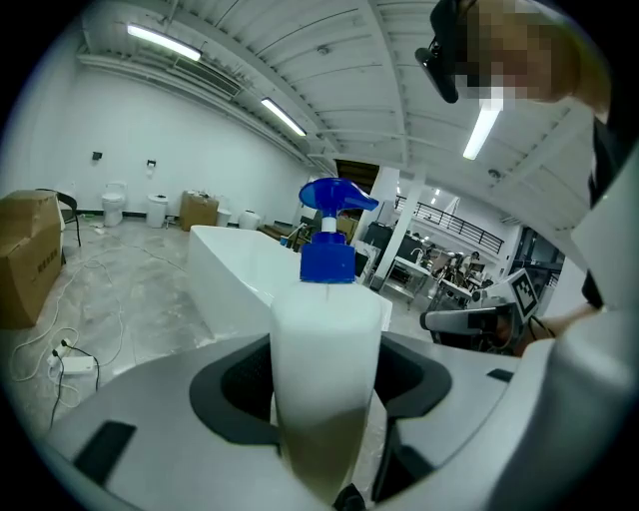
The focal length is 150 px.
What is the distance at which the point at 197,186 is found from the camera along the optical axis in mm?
2548

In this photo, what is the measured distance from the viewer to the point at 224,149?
2.611 metres

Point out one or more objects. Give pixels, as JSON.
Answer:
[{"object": "bottle", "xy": [327, 369]}]

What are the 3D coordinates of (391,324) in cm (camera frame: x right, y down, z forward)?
(98.1, 93.8, 191.0)

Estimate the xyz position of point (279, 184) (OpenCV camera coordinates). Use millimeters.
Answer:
(-1317, -2283, 4280)

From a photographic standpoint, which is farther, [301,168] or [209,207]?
[301,168]

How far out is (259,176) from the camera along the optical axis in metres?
3.650

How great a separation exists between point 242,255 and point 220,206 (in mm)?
2646

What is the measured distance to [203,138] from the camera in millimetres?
2143

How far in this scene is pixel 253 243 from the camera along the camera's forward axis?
56.91 inches

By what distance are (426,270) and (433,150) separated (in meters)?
2.252

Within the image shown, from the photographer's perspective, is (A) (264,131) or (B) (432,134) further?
(A) (264,131)

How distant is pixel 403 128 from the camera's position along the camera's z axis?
1.688m

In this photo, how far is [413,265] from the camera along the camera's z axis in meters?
2.597

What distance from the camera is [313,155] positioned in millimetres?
3801

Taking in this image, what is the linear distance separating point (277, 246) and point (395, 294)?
2.911m

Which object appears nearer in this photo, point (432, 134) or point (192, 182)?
point (432, 134)

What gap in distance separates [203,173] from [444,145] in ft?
15.208
